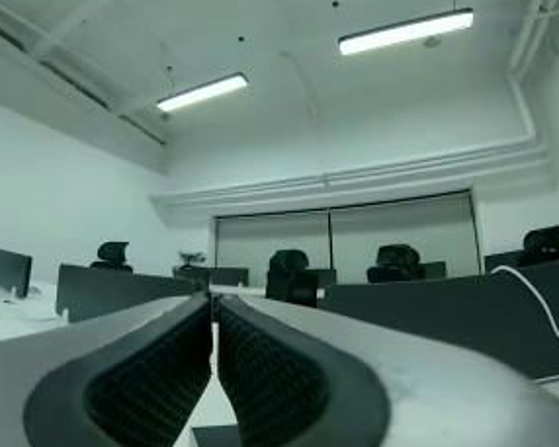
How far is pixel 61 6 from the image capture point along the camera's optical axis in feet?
6.641

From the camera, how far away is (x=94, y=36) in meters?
2.543

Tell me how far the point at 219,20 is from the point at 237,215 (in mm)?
2923

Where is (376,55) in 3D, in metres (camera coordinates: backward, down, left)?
(-3.226, -1.948, -1.262)

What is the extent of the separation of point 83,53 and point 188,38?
1503 millimetres

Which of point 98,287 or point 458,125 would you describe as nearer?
point 98,287

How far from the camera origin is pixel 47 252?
291.2 centimetres

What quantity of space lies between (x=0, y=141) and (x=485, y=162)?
5579 millimetres

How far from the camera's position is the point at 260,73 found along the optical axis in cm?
347.1

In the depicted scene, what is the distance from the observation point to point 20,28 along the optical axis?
85.33 inches

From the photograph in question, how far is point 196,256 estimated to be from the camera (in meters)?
3.642

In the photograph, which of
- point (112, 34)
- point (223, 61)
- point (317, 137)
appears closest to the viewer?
point (112, 34)

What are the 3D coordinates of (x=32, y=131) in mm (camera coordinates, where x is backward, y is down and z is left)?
(-2658, -977, 2966)

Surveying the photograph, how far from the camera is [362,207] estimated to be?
4.080 m

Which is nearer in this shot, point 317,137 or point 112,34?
point 112,34

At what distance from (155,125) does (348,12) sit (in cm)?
356.3

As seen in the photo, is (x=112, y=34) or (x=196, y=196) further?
(x=196, y=196)

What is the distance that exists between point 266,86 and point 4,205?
363.2 centimetres

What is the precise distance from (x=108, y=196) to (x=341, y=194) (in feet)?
10.465

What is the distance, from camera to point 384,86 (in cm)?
375.4

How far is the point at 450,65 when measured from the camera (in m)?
3.383

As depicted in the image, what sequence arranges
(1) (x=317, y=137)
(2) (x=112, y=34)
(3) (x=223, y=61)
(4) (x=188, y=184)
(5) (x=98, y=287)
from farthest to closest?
(4) (x=188, y=184), (1) (x=317, y=137), (3) (x=223, y=61), (2) (x=112, y=34), (5) (x=98, y=287)

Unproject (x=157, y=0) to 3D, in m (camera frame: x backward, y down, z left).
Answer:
(-2.246, -2.232, 1.170)
